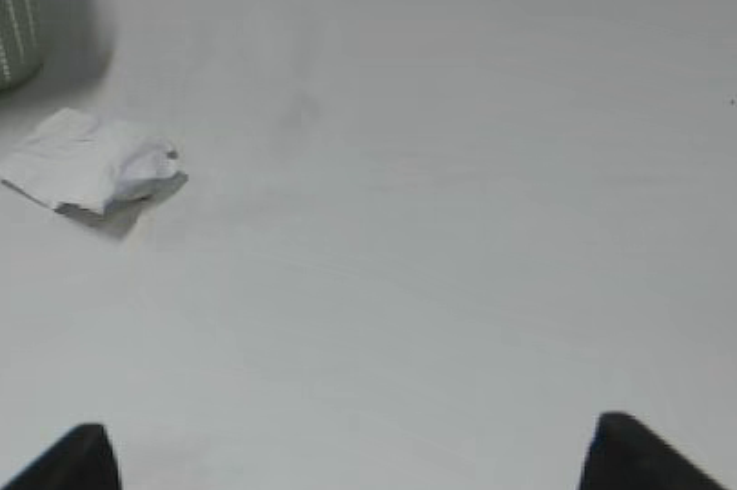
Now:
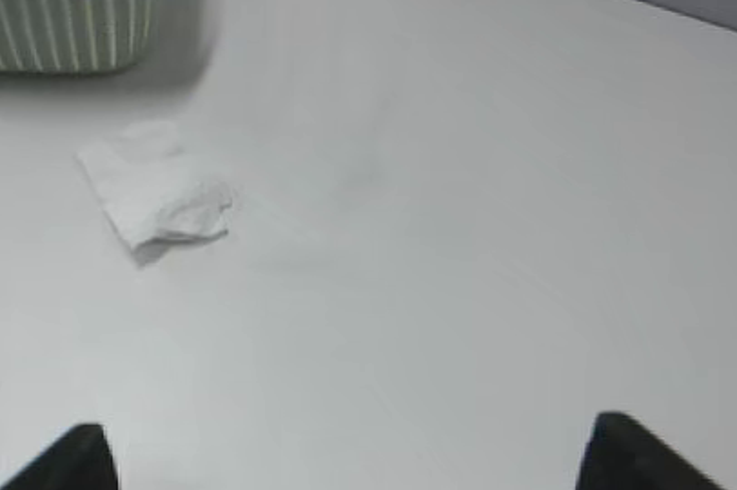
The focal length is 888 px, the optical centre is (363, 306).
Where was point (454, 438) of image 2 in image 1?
[480, 314]
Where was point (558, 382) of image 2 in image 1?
[575, 232]
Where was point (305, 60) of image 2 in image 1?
[212, 30]
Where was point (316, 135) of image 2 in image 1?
[241, 87]
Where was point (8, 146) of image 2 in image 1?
out of view
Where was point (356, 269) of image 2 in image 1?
[320, 189]
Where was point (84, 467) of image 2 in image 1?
on the gripper
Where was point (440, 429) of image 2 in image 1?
[461, 309]
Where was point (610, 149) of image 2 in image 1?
[550, 22]
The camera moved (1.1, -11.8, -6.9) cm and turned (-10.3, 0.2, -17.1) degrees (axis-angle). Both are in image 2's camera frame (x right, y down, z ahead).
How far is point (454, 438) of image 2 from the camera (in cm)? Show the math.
In image 1: (480, 314)
Lens distortion: small
Corrected for the turn = (480, 314) rotated by (10.3, -0.2, 17.1) degrees = (494, 190)
Parallax in y = 190 - 438 = -248 px
Pixels from centre = 190 - 306 = -116 px
Depth = (focal length * move down - pixels from centre * move ahead) / parallax = (888 * (-11.8) - (-116) * (-6.9)) / (-248) = (-10478.4 - 800.4) / (-248) = -11278.8 / (-248) = 45.5 cm
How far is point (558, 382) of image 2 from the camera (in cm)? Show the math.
In image 1: (575, 232)
Lens distortion: small
Corrected for the turn = (575, 232) rotated by (10.3, -0.2, 17.1) degrees = (614, 138)
Parallax in y = 138 - 382 = -244 px
Pixels from centre = 138 - 306 = -168 px
Depth = (focal length * move down - pixels from centre * move ahead) / parallax = (888 * (-11.8) - (-168) * (-6.9)) / (-244) = (-10478.4 - 1159.2) / (-244) = -11637.6 / (-244) = 47.7 cm
